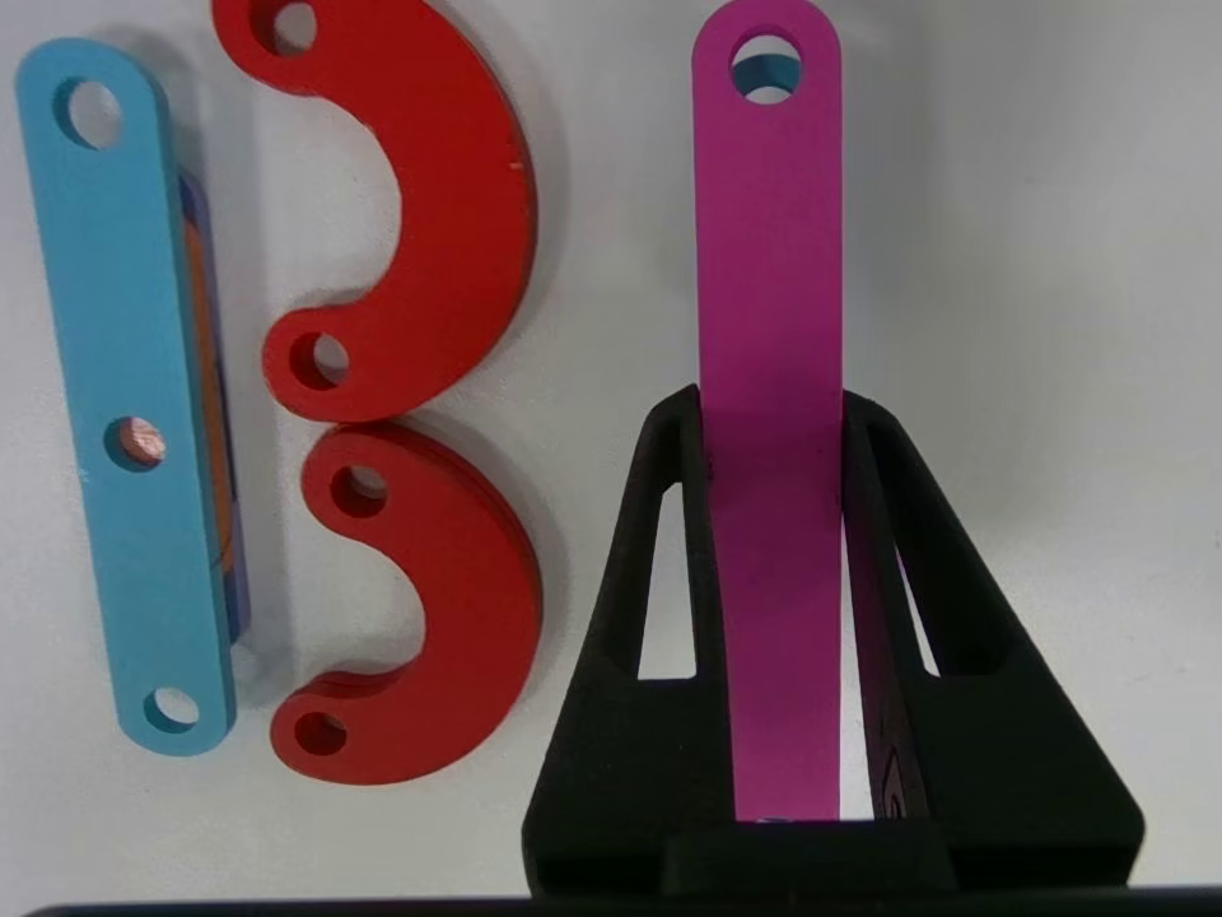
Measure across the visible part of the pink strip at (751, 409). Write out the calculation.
Real size ≈ 1.9 cm
Endpoints: (702, 411), (842, 407)
Size in pixels = √((842 - 702)² + (411 - 407)²) = 140 px
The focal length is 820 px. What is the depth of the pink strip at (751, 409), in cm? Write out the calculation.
Depth = focal length × real size / size in pixels = 820 × 1.9 / 140 = 11.1 cm
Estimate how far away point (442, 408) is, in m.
0.145
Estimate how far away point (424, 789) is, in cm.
16.6
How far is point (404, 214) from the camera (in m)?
0.128
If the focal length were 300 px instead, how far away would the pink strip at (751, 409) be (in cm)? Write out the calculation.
Depth = focal length × real size / size in pixels = 300 × 1.9 / 140 = 4.1 cm
